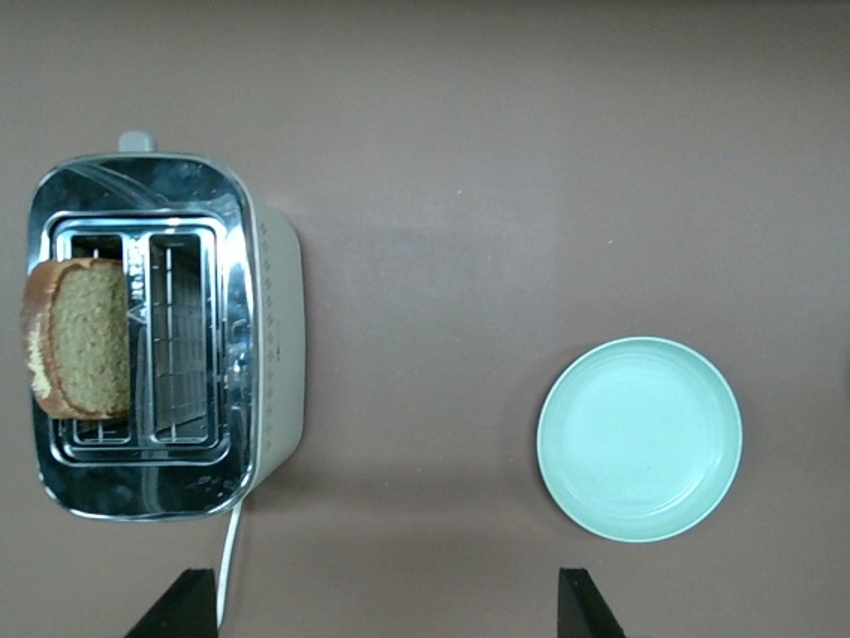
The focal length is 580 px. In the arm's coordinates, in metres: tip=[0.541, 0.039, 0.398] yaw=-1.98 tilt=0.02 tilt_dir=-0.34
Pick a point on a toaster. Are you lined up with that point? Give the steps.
Toaster: pixel (208, 258)
Going straight down, the gripper lands at: (416, 398)
Gap right in the image ≈ -0.131 m
Gap up in the image ≈ 0.119 m
Image right, in the arm's axes = (cos(yaw), sin(yaw)) = (cos(-1.98), sin(-1.98)) = (-0.398, -0.917)
Image up, in the arm's axes = (-sin(yaw), cos(yaw)) = (0.917, -0.398)
Move = gap right · image right + gap up · image up = -0.131 · (-0.398, -0.917) + 0.119 · (0.917, -0.398) = (0.161, 0.073) m
Target = tip + move = (0.541, 0.039) + (0.161, 0.073) = (0.702, 0.112) m
Distance to move = √(0.161² + 0.073²) = 0.177 m
Lined up (within 0.02 m)? 0.177 ≥ 0.02, so no
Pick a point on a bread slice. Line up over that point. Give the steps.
Bread slice: pixel (77, 298)
Going straight down, the gripper lands at: (416, 398)
Gap right in the image ≈ -0.207 m
Gap up in the image ≈ 0.093 m
Image right, in the arm's axes = (cos(yaw), sin(yaw)) = (cos(-1.98), sin(-1.98)) = (-0.398, -0.917)
Image up, in the arm's axes = (-sin(yaw), cos(yaw)) = (0.917, -0.398)
Move = gap right · image right + gap up · image up = -0.207 · (-0.398, -0.917) + 0.093 · (0.917, -0.398) = (0.168, 0.153) m
Target = tip + move = (0.541, 0.039) + (0.168, 0.153) = (0.709, 0.192) m
Distance to move = √(0.168² + 0.153²) = 0.227 m
Lined up before the move (within 0.02 m)? 0.227 ≥ 0.02, so no
